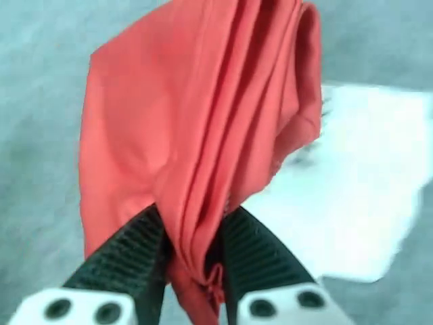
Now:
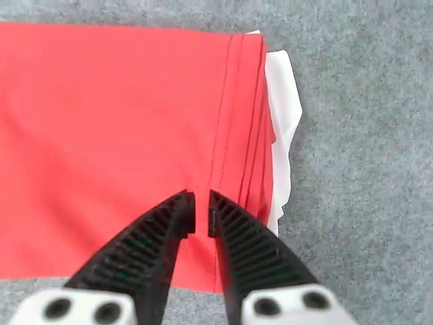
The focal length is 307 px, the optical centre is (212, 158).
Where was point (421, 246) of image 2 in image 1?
out of view
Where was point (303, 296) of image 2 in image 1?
on the gripper
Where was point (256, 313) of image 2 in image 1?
on the gripper
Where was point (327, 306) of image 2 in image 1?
on the gripper
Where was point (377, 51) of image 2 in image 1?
out of view
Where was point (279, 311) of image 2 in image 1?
on the gripper
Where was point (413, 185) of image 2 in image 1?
out of view
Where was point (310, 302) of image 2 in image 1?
on the gripper
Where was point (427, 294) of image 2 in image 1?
out of view
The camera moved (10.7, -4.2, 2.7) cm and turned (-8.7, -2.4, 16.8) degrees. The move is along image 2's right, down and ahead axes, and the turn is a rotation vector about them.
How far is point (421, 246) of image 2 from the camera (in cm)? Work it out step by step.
Same point in image 1: out of view, so can't triangulate
Depth by eye ~ 23.5 cm
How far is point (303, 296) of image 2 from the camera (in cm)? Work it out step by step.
Same point in image 1: it moves with the camera, so can't triangulate
Depth by eye ~ 7.8 cm
